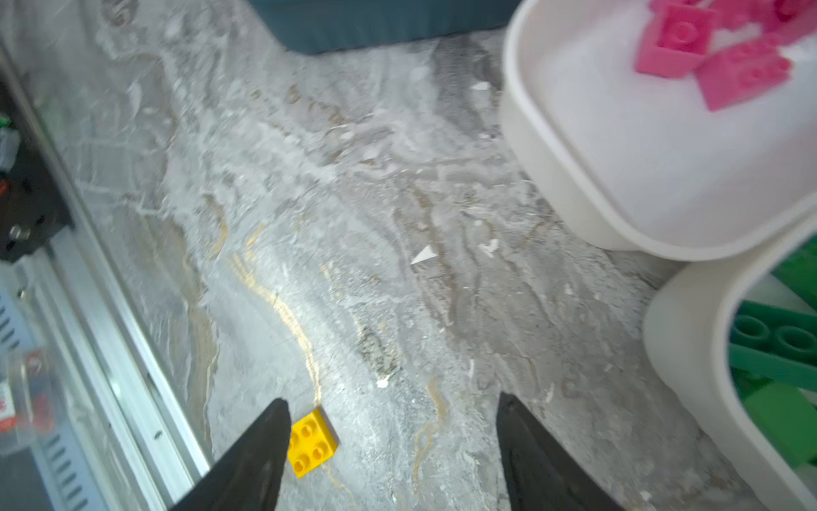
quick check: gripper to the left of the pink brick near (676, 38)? yep
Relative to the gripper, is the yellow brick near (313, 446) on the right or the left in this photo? left
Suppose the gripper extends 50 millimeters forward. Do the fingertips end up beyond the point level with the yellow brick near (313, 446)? nope
